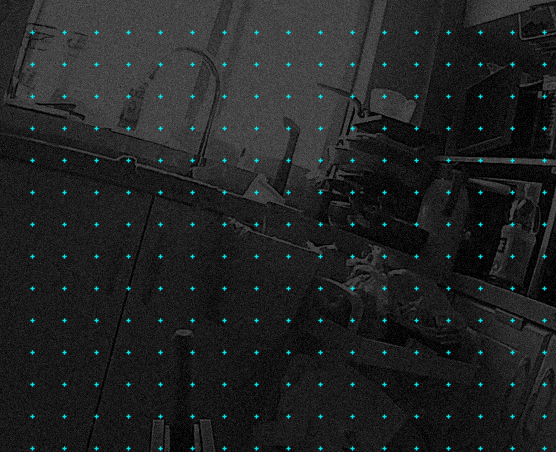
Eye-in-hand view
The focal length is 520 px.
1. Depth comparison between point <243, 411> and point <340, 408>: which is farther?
Point <243, 411> is deeper.
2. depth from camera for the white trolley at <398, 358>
Depth: 893 millimetres.
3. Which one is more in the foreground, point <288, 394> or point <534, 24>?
It looks like point <288, 394> is nearer.
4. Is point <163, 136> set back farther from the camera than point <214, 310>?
yes
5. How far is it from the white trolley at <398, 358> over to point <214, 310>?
Roughly 364 millimetres in a straight line.
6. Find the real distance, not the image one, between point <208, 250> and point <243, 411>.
Somewhere around 364 millimetres.
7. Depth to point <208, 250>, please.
994 millimetres, roughly.
